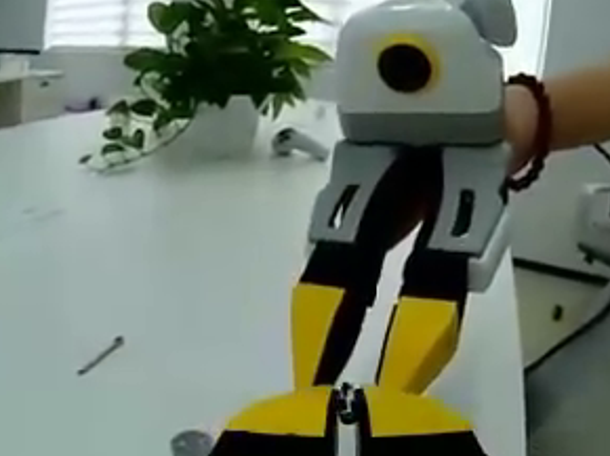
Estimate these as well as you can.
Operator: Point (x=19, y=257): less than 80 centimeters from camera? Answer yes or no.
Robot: yes
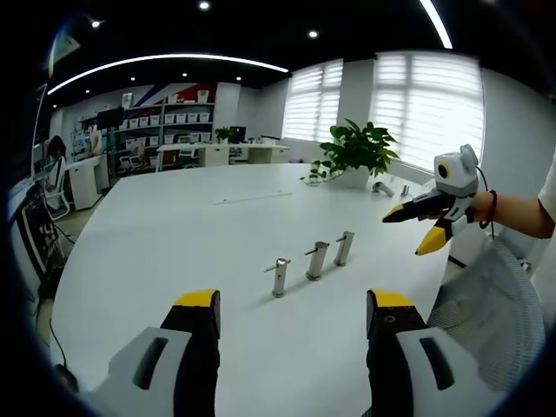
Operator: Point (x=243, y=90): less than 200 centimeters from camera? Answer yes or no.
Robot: no
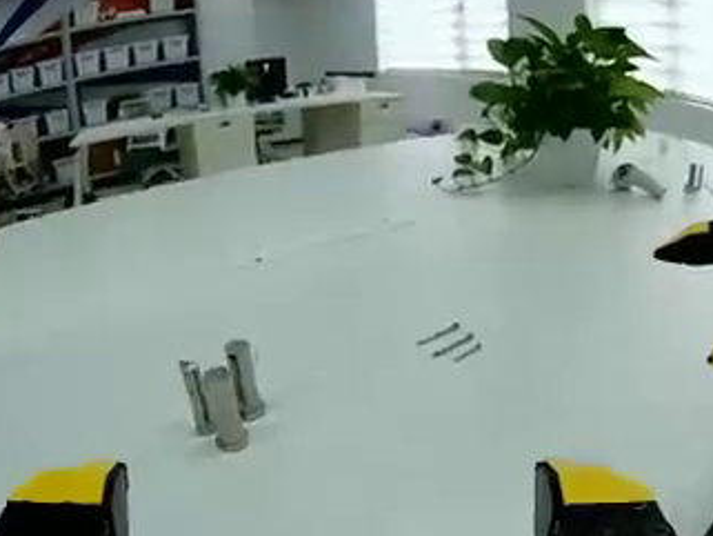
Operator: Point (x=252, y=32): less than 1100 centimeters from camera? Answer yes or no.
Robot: yes
